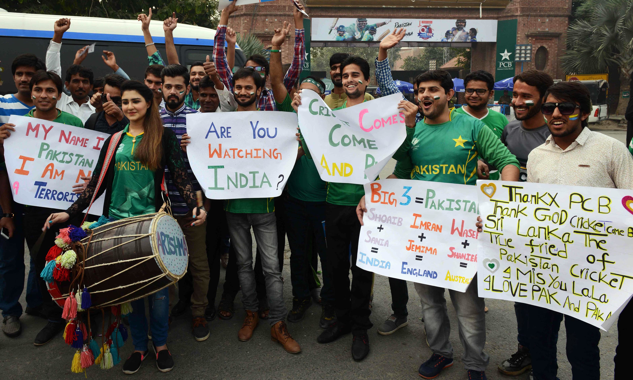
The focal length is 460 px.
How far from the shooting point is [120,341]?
10.5 ft

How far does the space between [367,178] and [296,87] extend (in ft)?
5.71

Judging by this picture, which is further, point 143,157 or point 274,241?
point 274,241

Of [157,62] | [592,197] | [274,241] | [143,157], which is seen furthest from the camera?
[157,62]

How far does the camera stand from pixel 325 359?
3.60 metres

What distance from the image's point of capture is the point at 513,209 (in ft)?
9.87

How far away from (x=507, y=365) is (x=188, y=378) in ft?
7.69

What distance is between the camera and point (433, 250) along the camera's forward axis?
130 inches

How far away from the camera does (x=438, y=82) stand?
10.7ft

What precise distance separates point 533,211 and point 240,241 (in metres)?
2.28

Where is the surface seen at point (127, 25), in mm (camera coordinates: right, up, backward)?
(-4146, 3607, -10109)

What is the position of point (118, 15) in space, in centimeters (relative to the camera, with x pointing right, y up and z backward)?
(-550, 483, -1281)

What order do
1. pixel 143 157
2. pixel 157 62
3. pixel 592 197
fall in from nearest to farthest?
pixel 592 197 < pixel 143 157 < pixel 157 62

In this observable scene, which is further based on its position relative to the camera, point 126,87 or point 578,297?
point 126,87

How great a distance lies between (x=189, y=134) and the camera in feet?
12.7

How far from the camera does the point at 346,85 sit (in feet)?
11.9

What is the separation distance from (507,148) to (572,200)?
2.56 feet

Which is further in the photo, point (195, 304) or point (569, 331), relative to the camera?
point (195, 304)

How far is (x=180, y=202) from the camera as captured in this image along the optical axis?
3.86 m

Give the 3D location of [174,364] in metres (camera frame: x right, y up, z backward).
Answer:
(-1.09, -1.34, -3.54)

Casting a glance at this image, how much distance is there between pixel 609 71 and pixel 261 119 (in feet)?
110

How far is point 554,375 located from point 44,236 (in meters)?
3.65

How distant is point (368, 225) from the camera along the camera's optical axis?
3.52 metres
